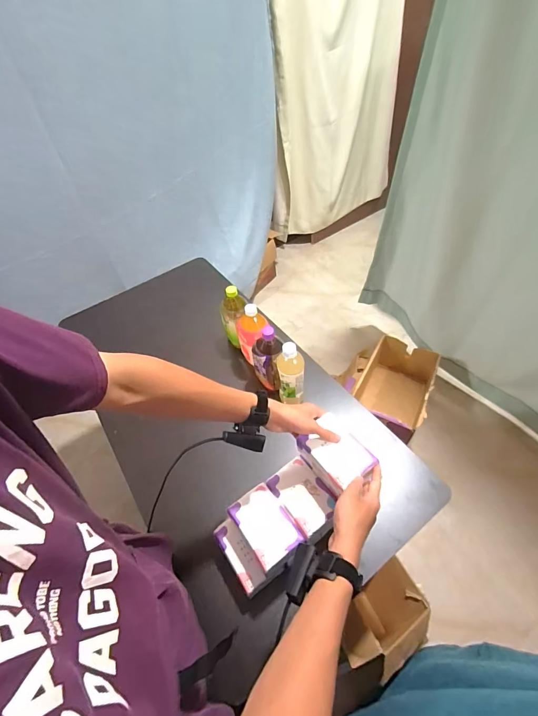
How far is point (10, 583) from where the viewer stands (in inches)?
9.08

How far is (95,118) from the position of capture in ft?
4.489

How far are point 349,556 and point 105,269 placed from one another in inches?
61.42

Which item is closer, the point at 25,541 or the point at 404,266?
the point at 25,541

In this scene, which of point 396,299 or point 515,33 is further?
point 396,299

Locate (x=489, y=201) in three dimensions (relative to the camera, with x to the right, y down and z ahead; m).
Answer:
(0.796, -0.565, 1.224)

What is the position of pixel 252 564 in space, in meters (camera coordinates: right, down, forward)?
(-0.031, 0.388, 0.637)

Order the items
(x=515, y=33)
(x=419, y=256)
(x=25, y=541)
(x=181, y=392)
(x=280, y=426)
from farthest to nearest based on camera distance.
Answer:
(x=419, y=256)
(x=515, y=33)
(x=280, y=426)
(x=181, y=392)
(x=25, y=541)

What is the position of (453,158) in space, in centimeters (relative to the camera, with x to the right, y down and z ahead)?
(65.7, -71.1, 120.8)

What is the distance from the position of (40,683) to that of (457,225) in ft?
5.318

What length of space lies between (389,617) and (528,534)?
0.693m

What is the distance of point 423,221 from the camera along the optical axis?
1415 mm

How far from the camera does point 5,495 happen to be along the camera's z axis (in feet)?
0.799

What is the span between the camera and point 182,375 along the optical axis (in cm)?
47.2

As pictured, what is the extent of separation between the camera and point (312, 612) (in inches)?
15.17

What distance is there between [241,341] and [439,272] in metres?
1.059

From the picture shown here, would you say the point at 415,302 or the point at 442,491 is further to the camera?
the point at 415,302

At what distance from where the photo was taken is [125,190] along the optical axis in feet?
5.117

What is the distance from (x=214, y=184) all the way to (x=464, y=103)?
45.35 inches

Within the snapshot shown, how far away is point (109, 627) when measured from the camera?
0.298 m

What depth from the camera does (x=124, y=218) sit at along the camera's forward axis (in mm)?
1587

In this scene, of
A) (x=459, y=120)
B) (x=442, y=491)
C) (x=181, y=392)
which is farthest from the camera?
(x=459, y=120)

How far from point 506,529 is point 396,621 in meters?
0.660
